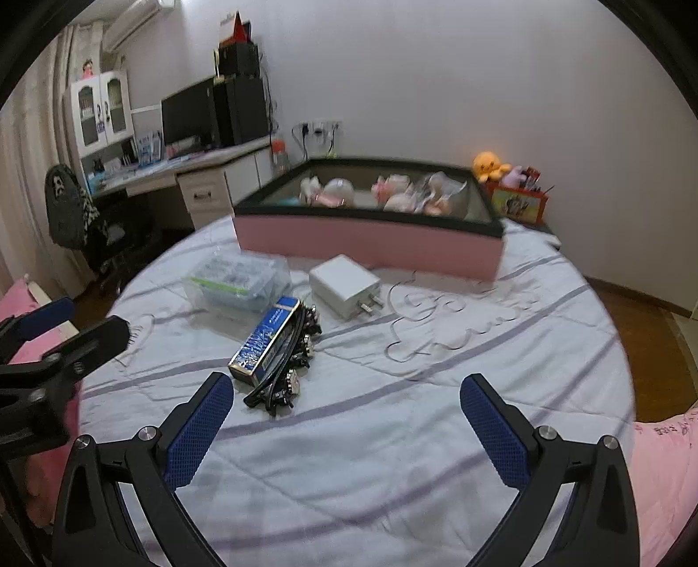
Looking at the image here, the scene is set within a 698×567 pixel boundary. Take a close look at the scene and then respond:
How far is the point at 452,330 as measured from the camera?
0.19 m

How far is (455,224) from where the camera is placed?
0.22m

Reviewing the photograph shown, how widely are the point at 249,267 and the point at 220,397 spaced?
0.14m

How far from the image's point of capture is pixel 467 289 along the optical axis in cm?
22.3

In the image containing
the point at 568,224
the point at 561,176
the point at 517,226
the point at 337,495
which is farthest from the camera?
the point at 568,224

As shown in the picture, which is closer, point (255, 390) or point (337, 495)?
point (337, 495)

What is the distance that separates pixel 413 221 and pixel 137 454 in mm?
235

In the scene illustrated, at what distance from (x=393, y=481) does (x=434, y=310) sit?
0.436 feet

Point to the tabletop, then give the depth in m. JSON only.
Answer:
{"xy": [394, 438], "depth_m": 0.126}

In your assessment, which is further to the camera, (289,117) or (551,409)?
(289,117)

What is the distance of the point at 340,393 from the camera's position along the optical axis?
15.2 centimetres

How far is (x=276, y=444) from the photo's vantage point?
0.12 m

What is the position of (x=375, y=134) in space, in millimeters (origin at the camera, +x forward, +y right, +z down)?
(1221, 137, -751)

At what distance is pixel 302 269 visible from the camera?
0.852 ft

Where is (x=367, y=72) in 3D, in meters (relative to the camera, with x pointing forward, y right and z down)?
(1.027, 0.094, -1.030)

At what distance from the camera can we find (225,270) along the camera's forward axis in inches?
8.27

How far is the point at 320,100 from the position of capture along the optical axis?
3.837ft

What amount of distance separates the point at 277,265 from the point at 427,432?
16.2 centimetres
